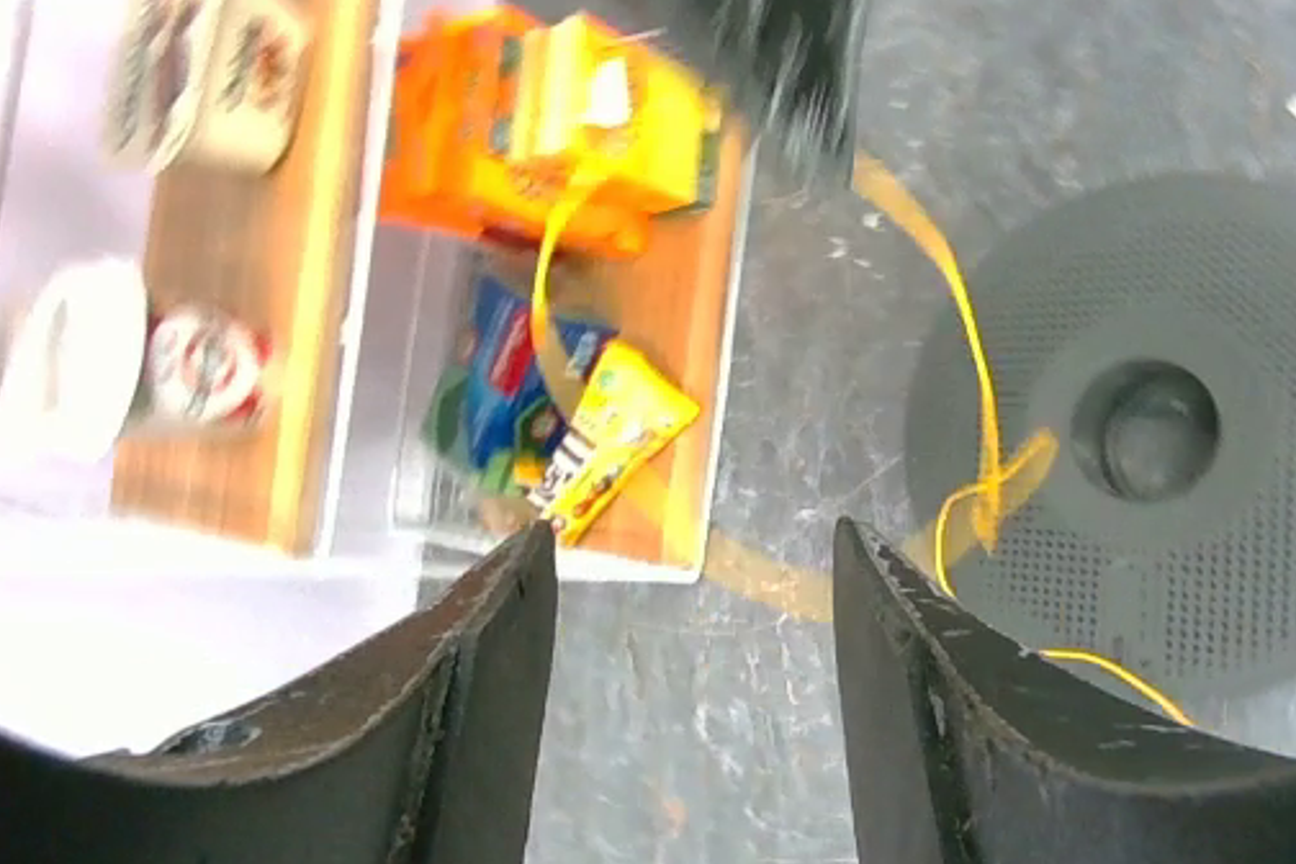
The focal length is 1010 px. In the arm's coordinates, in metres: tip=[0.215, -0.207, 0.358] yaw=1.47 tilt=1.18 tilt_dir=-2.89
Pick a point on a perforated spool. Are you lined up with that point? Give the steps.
Perforated spool: at (1222, 585)
Spot straight below the gripper: (1201, 578)
Offset right in the image ≈ 0.007 m
Offset up in the image ≈ -0.002 m
Image right, in the arm's axes = (cos(yaw), sin(yaw)) = (cos(1.47), sin(1.47)) = (0.101, 0.995)
Image up, in the arm's axes = (-sin(yaw), cos(yaw)) = (-0.995, 0.101)
Move = offset right × image right + offset up × image up = 0.007 × (0.101, 0.995) + (-0.002) × (-0.995, 0.101) = (0.003, 0.007) m
Goal = tip + move = (0.215, -0.207) + (0.003, 0.007) = (0.218, -0.200) m
Length of the move = √(0.003² + 0.007²) = 0.008 m
Lined up (within 0.02 m)? 0.008 < 0.02, so yes
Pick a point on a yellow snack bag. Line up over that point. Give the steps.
Yellow snack bag: at (628, 415)
Spot straight below the gripper: (1201, 578)
Offset right in the image ≈ -0.305 m
Offset up in the image ≈ 0.102 m
Image right, in the arm's axes = (cos(yaw), sin(yaw)) = (cos(1.47), sin(1.47)) = (0.101, 0.995)
Image up, in the arm's axes = (-sin(yaw), cos(yaw)) = (-0.995, 0.101)
Move = offset right × image right + offset up × image up = -0.305 × (0.101, 0.995) + 0.102 × (-0.995, 0.101) = (-0.132, -0.293) m
Goal = tip + move = (0.215, -0.207) + (-0.132, -0.293) = (0.083, -0.500) m
Length of the move = √((-0.132)² + (-0.293)²) = 0.321 m
Lined up before the move (within 0.02 m)? 0.321 ≥ 0.02, so no
